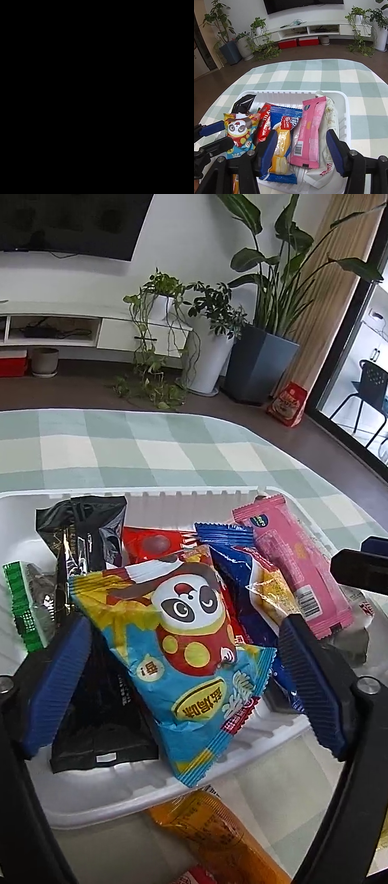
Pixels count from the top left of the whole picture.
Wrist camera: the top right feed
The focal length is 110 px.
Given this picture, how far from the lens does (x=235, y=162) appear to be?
0.220 ft

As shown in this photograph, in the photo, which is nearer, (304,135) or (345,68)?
(304,135)

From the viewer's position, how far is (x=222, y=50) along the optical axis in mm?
1826

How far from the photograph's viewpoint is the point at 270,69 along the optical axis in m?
0.396

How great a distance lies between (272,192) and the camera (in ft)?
0.413

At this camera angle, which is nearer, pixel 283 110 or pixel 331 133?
pixel 331 133

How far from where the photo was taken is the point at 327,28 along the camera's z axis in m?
1.516

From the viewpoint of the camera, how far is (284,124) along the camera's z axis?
0.549ft

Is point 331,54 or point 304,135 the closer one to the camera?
point 304,135

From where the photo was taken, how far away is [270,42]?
1.664 m

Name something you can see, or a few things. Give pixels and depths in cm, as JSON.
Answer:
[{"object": "white pack", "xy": [327, 122], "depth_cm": 15.4}, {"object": "pink bar", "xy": [311, 131], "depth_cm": 14.9}, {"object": "blue roll-cake pack", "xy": [285, 133], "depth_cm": 15.8}]

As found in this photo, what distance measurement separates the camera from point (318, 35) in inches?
60.23

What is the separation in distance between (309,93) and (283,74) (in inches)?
6.03

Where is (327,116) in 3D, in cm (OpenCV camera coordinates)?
(5.6, 3.1, 16.2)

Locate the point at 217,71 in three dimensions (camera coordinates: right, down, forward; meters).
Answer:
(-1.902, -0.671, 2.286)

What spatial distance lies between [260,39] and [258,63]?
45.4 centimetres

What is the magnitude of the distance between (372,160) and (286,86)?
27.0 cm

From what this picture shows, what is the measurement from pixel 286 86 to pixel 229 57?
87.92 inches
